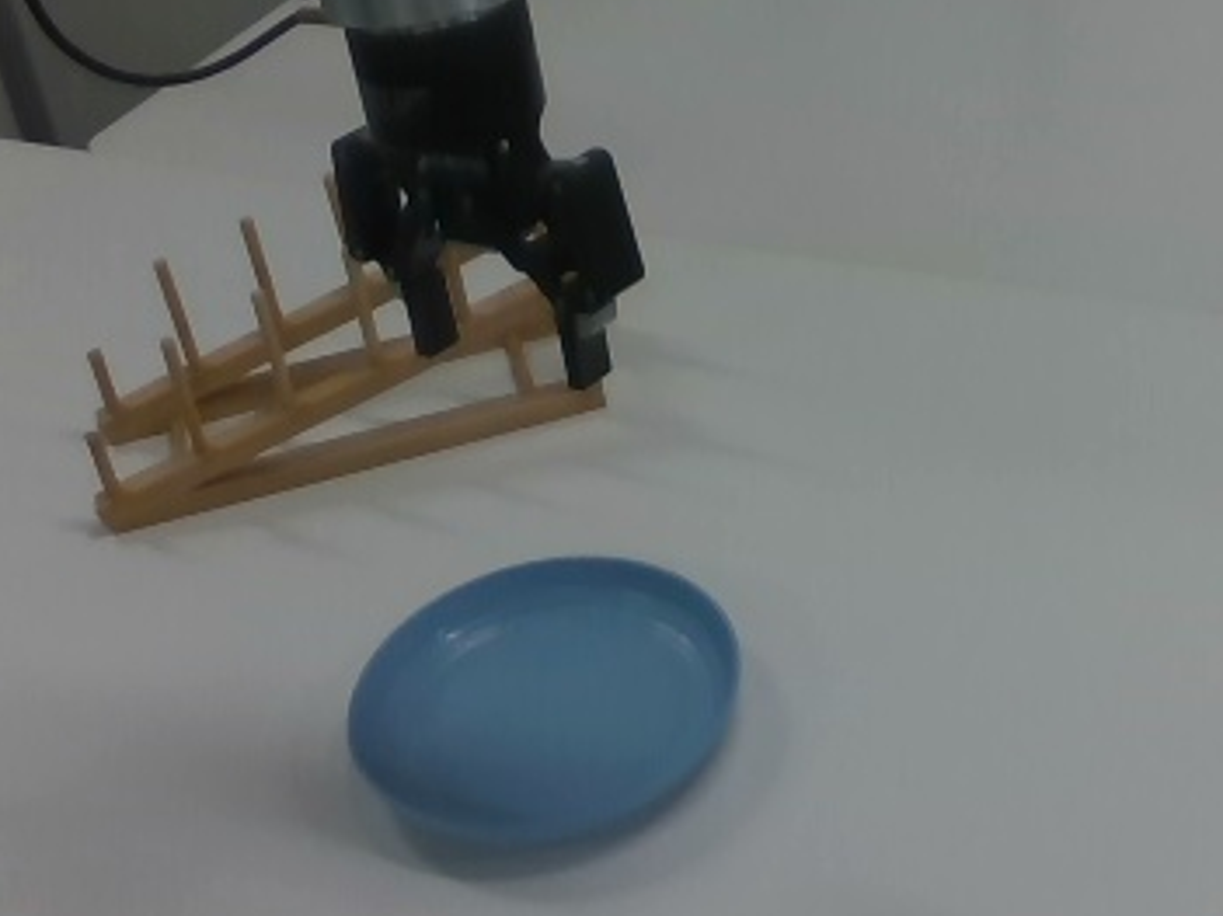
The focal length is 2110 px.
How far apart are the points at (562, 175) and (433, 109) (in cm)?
5.7
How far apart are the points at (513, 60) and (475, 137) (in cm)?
3.4
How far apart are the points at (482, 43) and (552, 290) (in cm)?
10.6
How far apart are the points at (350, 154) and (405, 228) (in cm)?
4.2
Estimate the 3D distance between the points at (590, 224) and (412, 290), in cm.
12.2
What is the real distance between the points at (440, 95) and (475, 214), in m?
0.06
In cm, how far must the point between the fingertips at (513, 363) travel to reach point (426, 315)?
4.8
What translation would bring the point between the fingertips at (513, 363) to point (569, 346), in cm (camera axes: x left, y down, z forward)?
-2.8, -0.7, -4.5
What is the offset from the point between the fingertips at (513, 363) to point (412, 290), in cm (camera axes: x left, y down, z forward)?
4.5, -3.2, 0.5
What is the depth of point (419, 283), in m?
0.94
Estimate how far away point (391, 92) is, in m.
0.84
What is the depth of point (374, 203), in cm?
92.8
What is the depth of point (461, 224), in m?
0.89
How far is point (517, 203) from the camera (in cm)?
86.3
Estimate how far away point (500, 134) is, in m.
0.85
